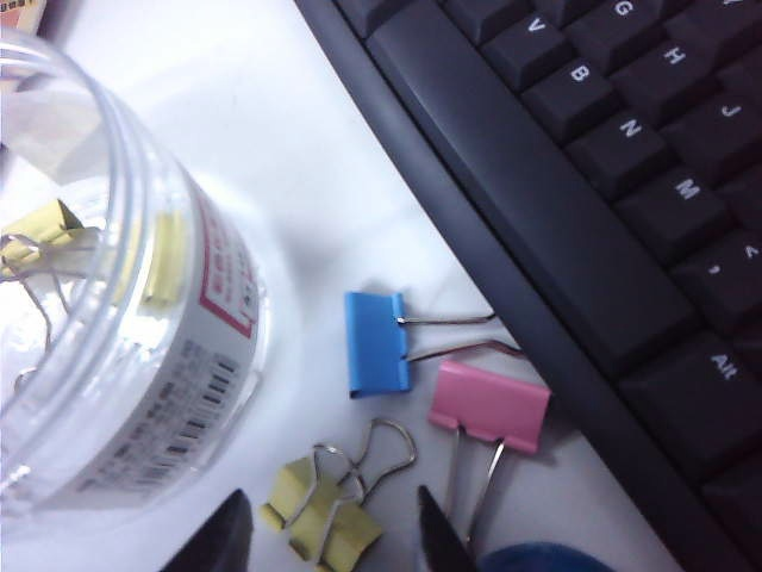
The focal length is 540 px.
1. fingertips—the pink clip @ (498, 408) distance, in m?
0.046 m
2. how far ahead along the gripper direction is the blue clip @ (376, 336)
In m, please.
0.046 m
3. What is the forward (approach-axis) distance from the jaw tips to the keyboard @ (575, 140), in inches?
2.7 in
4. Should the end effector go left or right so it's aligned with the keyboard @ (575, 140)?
right
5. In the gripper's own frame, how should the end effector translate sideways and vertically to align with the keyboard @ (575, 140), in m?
right 0.053 m, up 0.043 m
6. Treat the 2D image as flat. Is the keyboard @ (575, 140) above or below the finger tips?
above
